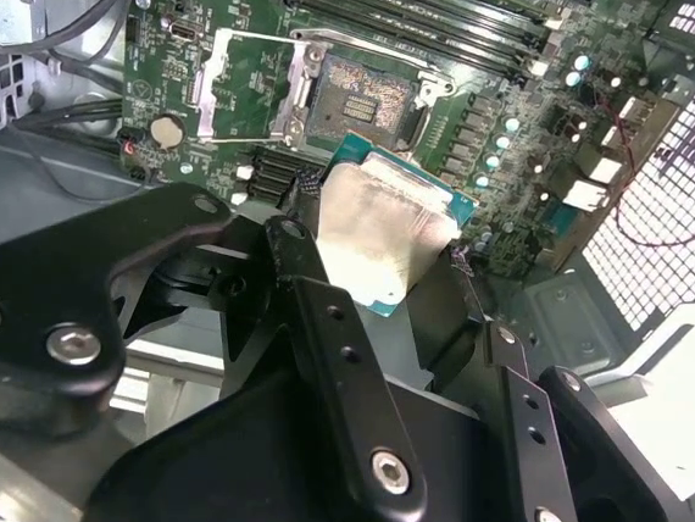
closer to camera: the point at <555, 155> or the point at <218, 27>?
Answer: The point at <218, 27>
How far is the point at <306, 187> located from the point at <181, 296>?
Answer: 51 millimetres
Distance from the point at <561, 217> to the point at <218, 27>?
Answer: 252 millimetres
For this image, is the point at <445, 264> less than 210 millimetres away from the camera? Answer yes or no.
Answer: Yes
